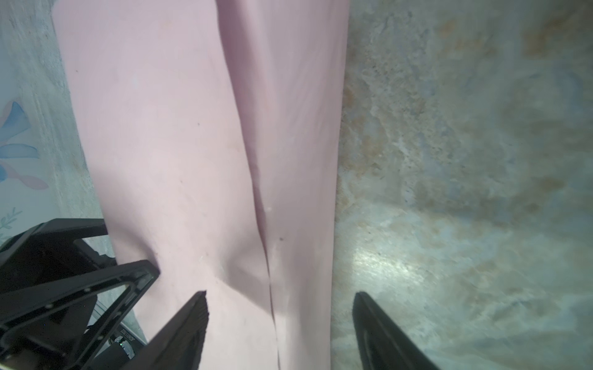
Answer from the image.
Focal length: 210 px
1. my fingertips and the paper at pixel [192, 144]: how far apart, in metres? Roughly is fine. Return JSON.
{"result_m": 0.08}
